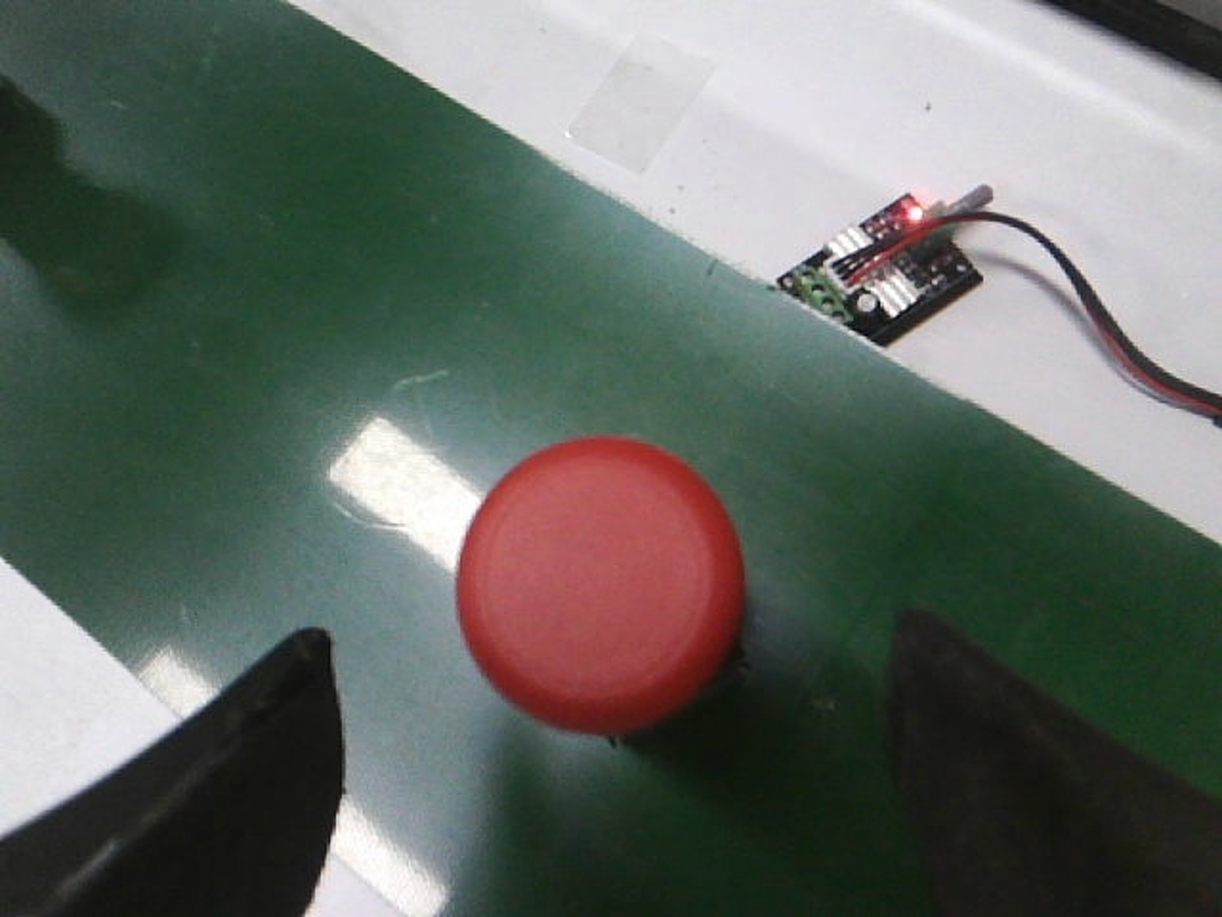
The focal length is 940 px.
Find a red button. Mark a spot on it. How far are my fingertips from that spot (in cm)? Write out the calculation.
Where the fingertips would meet: pixel (629, 694), depth ≈ 11.7 cm
Red button: pixel (600, 564), depth ≈ 12.3 cm
Forward = object depth - fingertip depth = 12.3 - 11.7 = 0.6 cm
Right of the fingertips ≈ -0.4 cm
Down from the fingertips ≈ -1.5 cm
Distance = sqrt(forward^2 + right^2 + down^2) = sqrt(0.6^2 + (-0.4)^2 + (-1.5)^2) = 1.7 cm
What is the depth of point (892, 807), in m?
0.18
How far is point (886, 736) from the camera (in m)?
0.12
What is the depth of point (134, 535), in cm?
21.0
